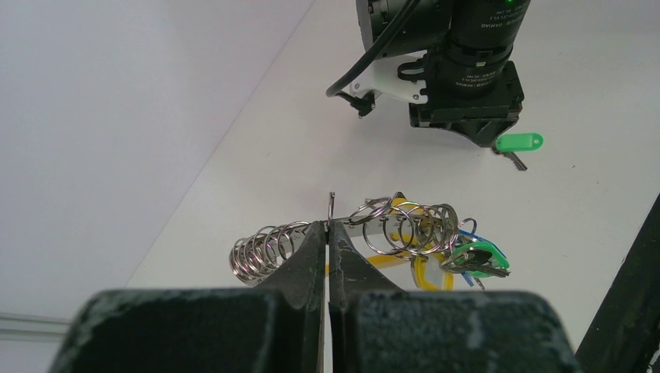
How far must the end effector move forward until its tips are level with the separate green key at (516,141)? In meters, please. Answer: Looks like 0.201 m.
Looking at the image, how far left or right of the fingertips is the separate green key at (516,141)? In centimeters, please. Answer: Something like 21.3 cm to the right.
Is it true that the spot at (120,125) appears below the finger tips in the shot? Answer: No.
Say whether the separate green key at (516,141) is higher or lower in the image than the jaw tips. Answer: The separate green key at (516,141) is higher in the image.
